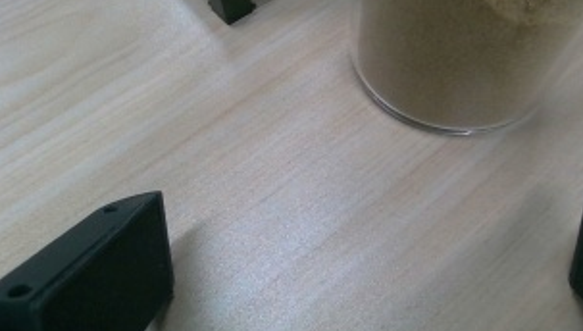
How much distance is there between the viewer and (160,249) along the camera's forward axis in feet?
0.29

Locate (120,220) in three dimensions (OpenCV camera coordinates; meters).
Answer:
(-0.030, 0.010, 0.077)

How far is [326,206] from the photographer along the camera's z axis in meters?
0.12

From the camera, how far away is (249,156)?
0.13 m

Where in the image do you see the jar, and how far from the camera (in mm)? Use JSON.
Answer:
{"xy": [474, 33], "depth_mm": 94}

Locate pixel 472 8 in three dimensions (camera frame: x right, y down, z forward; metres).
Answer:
(0.039, -0.034, 0.088)

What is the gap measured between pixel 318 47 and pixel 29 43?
10.6cm

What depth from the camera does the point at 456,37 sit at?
96 millimetres

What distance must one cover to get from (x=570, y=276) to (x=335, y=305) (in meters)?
0.06

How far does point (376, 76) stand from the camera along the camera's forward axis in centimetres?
12.8

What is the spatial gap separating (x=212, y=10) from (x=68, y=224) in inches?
3.60

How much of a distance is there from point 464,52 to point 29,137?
135 millimetres

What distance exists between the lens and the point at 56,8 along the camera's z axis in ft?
0.56

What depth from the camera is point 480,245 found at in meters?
0.11

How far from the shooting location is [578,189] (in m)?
0.12

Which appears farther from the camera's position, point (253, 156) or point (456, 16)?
point (253, 156)

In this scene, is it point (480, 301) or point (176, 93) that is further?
point (176, 93)
